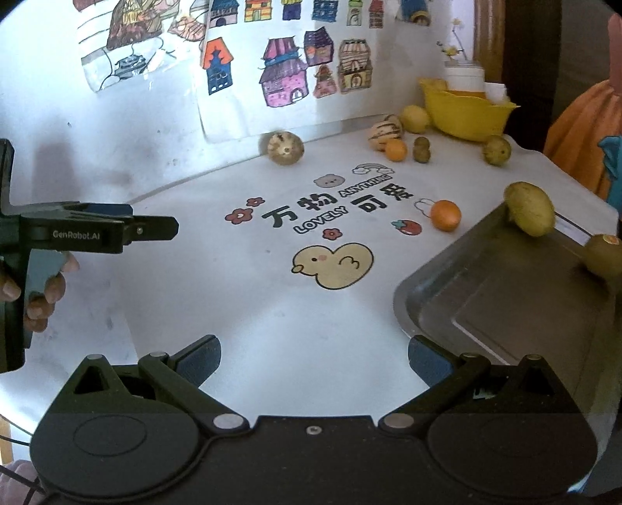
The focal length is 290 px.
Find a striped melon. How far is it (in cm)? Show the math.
Pixel: (286, 148)
Endpoints: (268, 142), (303, 155)
Apparent size = √((303 - 268)² + (155 - 142)²) = 37 px
Actual size ≈ 5.2 cm
Depth = focal length × actual size / apparent size = 290 × 5.2 / 37 = 40.8 cm
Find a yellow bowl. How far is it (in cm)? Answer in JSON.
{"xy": [467, 113], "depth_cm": 41.7}
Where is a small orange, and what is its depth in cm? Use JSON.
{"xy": [446, 215], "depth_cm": 26.9}
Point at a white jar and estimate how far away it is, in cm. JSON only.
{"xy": [465, 80], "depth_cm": 40.6}
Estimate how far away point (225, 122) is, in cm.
35.2
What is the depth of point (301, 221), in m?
0.298
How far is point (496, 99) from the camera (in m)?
0.426
